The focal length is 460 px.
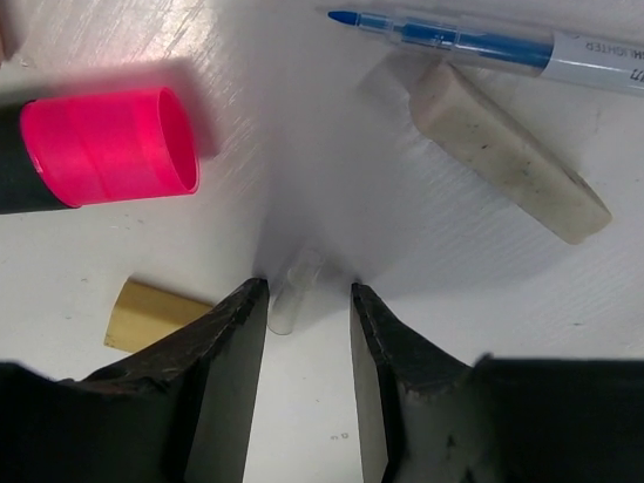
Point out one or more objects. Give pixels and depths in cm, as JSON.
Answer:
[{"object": "tan eraser", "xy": [154, 310], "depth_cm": 14.5}, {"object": "desk", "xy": [302, 107], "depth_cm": 11.0}, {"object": "grey eraser", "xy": [507, 154], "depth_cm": 9.7}, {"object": "blue pen", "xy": [513, 48], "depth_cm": 9.5}, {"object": "pink highlighter", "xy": [108, 148], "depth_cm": 10.1}]

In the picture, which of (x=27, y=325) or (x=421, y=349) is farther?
(x=27, y=325)

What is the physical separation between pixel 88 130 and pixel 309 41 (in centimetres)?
5.2

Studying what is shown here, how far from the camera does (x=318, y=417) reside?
0.202 meters

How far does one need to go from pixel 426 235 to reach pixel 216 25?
79mm

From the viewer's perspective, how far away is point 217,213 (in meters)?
0.131

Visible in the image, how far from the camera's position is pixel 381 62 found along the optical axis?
10.3cm

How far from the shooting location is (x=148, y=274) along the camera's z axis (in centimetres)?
14.7

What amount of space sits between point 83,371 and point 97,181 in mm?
108

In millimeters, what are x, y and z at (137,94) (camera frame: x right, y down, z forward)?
(-40, -32, 99)

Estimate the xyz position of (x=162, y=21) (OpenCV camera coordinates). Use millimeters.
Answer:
(-34, -47, 99)

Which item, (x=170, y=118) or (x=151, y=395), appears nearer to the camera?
(x=151, y=395)

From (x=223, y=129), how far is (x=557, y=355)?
14.5 cm

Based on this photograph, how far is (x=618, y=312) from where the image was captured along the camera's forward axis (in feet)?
0.512

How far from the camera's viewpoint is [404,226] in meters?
0.133

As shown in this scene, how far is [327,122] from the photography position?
113 mm

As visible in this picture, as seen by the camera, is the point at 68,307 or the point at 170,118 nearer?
the point at 170,118

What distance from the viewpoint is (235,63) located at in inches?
4.10
